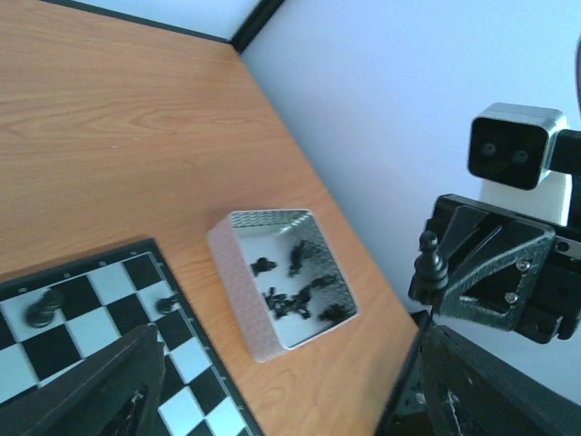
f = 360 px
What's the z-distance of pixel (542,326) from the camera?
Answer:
20.8 centimetres
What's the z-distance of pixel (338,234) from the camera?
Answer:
66.5 centimetres
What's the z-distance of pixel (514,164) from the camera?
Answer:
20.5 centimetres
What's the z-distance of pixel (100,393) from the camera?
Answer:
6.9 centimetres
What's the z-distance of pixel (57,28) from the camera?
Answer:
44.3 centimetres
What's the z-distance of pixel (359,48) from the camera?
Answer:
69.0 centimetres
